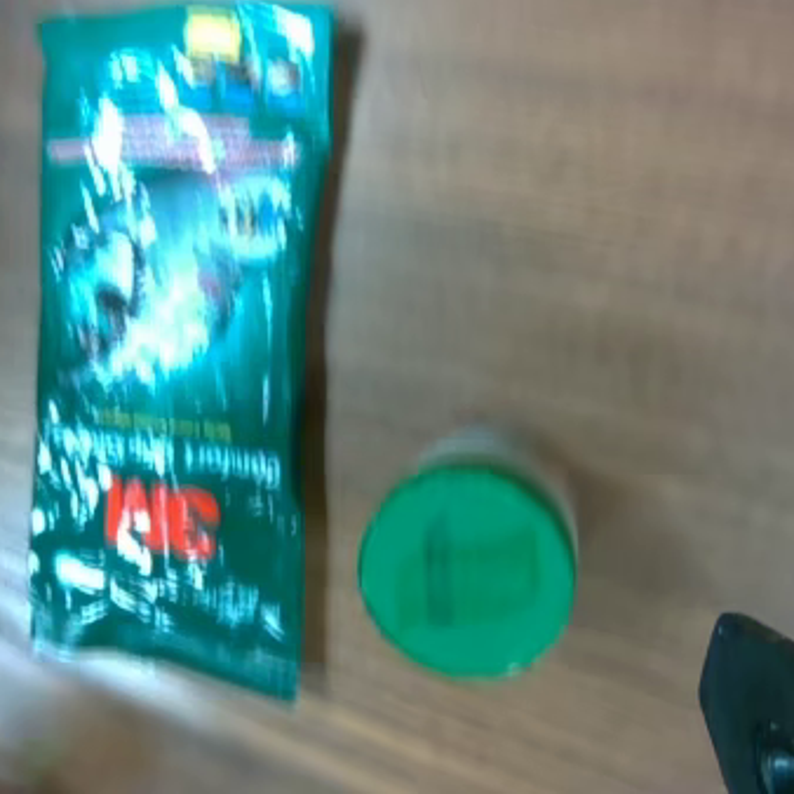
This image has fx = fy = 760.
The teal packet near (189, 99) lies at roughly 0.31 m from the camera.
The arm's lateral step to align the jaws with the teal packet is 0.06 m to the left.
